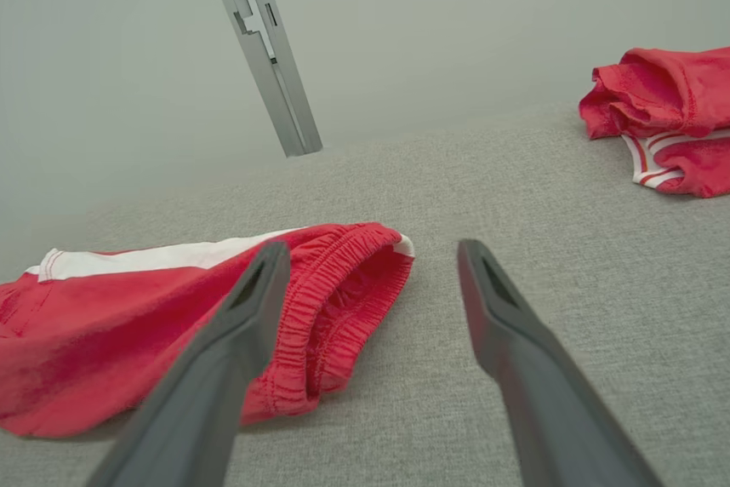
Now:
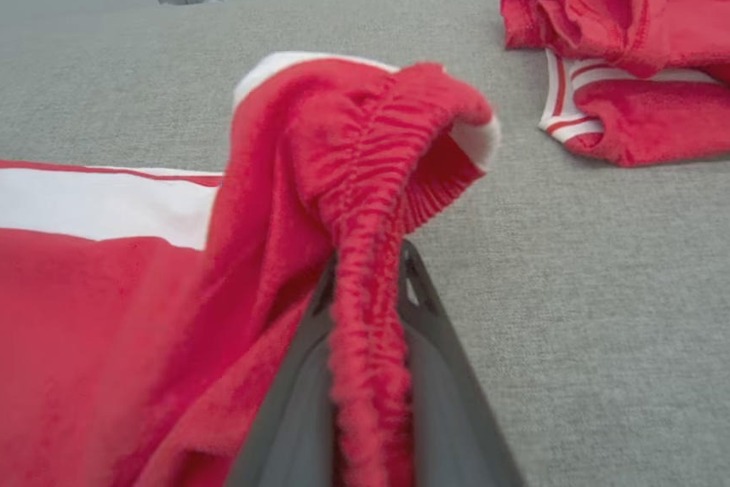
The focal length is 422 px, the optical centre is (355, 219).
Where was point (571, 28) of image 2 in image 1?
[641, 114]
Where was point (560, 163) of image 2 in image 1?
[657, 201]
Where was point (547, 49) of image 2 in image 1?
[623, 135]
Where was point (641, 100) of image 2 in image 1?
[706, 152]
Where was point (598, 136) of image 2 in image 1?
[680, 179]
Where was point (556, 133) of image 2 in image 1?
[647, 182]
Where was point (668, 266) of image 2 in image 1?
out of view
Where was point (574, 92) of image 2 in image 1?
[654, 155]
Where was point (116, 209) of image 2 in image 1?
hidden
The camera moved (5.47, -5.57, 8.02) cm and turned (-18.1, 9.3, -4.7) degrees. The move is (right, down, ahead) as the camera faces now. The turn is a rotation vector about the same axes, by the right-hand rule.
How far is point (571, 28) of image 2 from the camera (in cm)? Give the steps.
Same point in image 1: (641, 114)
Lens distortion: small
Corrected for the turn = (641, 114) rotated by (18.1, -9.3, 4.7) degrees = (591, -3)
Parallax in y = -3 - 28 = -31 px
Pixels from centre = -3 - 219 = -222 px
Depth = (focal length × move down - pixels from centre × move ahead) / parallax = (422 × (-5.57) - (-222) × 8.02) / (-31) = (-2350.54 - (-1780.44)) / (-31) = -570.1 / (-31) = 18.4 cm
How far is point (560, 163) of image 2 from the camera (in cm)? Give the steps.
Same point in image 1: (657, 201)
Lens distortion: small
Corrected for the turn = (657, 201) rotated by (18.1, -9.3, 4.7) degrees = (582, 91)
Parallax in y = 91 - 163 = -72 px
Pixels from centre = 91 - 219 = -128 px
Depth = (focal length × move down - pixels from centre × move ahead) / parallax = (422 × (-5.57) - (-128) × 8.02) / (-72) = (-2350.54 - (-1026.56)) / (-72) = -1323.98 / (-72) = 18.4 cm
